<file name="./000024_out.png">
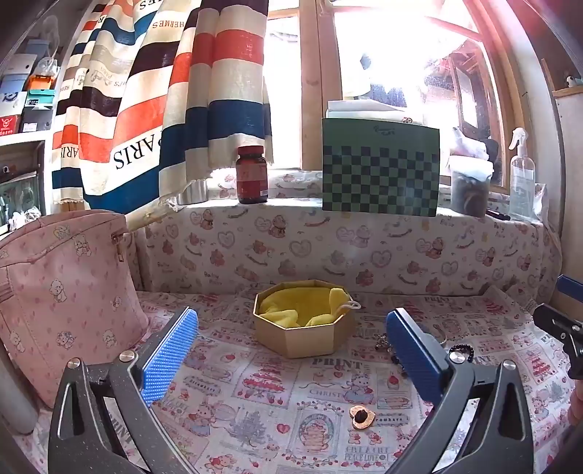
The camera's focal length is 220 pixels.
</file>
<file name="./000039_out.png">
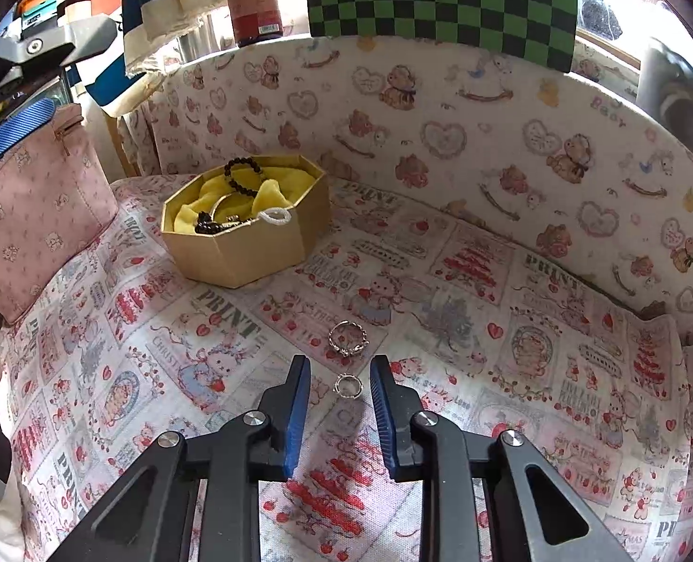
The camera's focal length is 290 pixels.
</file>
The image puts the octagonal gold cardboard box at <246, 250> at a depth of 0.160 m.
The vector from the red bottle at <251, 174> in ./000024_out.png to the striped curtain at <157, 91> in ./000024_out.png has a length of 0.280 m.
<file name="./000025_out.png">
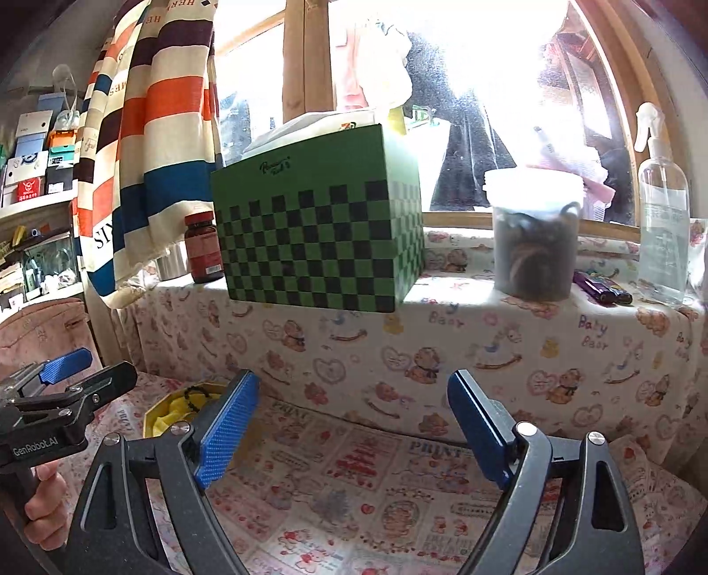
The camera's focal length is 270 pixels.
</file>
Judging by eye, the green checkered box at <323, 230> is 0.192 m from the camera.
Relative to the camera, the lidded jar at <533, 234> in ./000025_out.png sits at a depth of 0.173 m.
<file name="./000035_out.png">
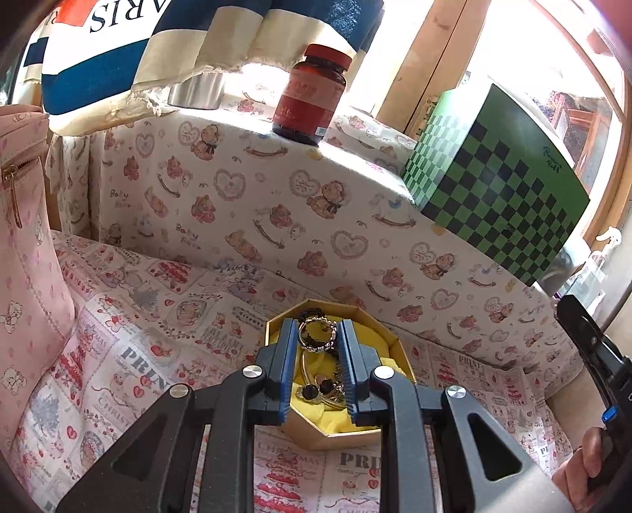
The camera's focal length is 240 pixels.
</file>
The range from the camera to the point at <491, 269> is 0.218 m.
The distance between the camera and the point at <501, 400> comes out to 0.234 m.
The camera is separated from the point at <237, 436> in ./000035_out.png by 0.049 m.
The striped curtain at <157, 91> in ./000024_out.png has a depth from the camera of 0.311 m.
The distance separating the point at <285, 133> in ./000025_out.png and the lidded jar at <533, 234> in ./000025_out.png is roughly 0.234 m.
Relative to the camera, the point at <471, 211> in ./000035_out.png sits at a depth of 0.170 m.
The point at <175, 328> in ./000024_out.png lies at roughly 0.082 m from the camera.
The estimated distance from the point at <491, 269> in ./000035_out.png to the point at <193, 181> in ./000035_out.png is 0.338 m.
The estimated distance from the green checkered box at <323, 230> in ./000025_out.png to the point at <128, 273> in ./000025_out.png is 0.344 m.
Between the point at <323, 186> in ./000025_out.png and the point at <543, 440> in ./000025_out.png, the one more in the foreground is the point at <543, 440> in ./000025_out.png.
